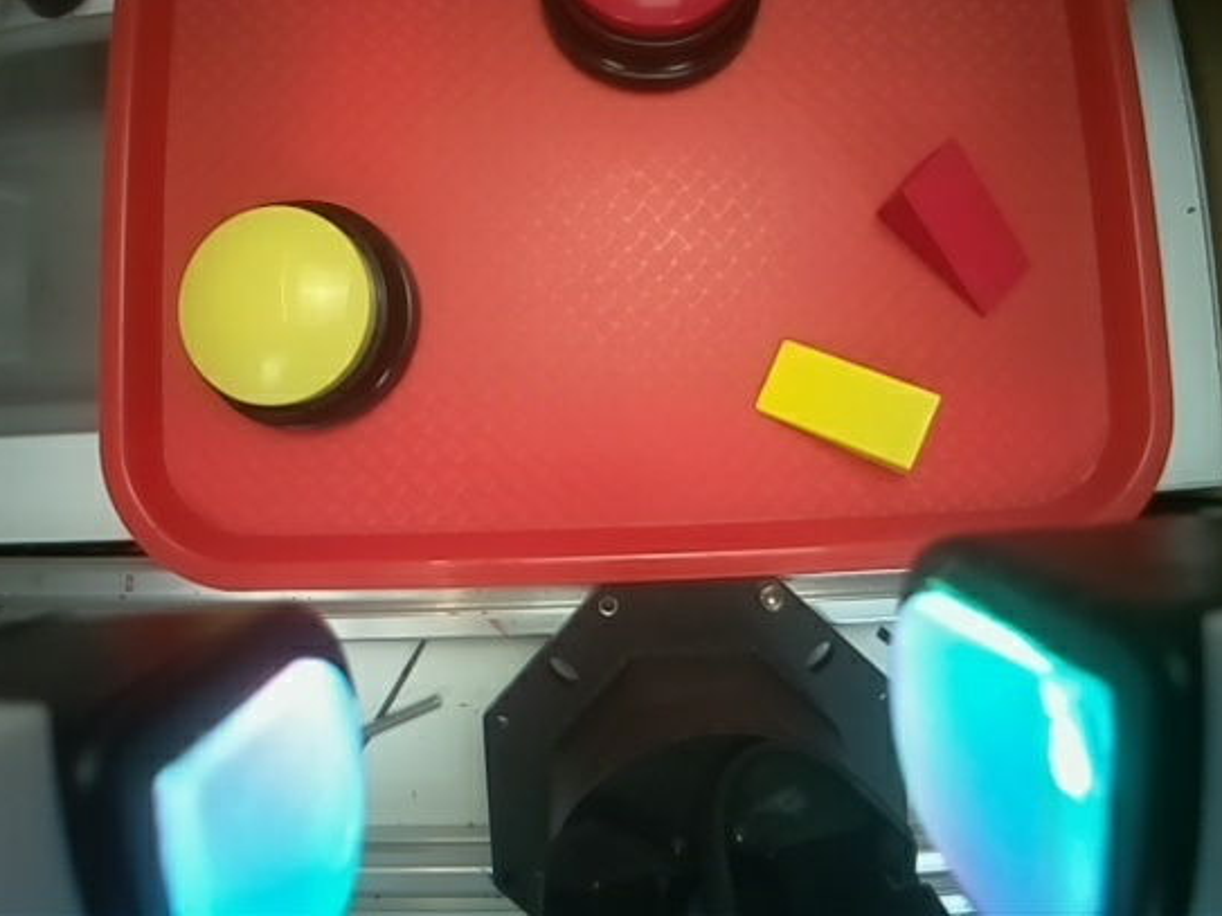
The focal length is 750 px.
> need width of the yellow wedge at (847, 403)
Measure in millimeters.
29 mm
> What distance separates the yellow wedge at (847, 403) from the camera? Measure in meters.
0.276 m
